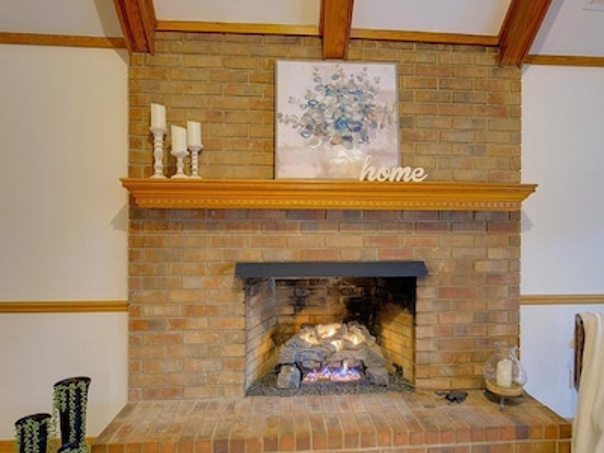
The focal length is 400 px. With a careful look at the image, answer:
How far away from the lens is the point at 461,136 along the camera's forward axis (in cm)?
234

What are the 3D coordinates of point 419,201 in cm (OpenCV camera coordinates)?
(64, -14, 215)

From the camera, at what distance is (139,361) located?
7.39 ft

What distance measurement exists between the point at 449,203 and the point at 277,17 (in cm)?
141

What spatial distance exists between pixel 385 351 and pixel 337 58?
1.87 m

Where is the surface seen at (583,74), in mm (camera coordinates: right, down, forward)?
(1766, -949, 2417)

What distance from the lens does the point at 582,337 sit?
1.95 meters

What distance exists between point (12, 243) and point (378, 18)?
242cm

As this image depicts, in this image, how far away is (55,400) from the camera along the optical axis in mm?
1936

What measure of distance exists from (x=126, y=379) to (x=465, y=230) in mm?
2167

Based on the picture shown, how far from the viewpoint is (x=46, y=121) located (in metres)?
2.31

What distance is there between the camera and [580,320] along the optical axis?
1.93 meters

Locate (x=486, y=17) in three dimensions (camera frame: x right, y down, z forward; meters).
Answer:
(1.06, -1.19, 2.23)

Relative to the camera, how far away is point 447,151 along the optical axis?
7.68 ft

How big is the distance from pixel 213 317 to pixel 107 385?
0.73 m

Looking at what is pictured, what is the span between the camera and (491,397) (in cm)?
219

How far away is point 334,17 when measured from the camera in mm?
2103

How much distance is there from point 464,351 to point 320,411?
924 mm
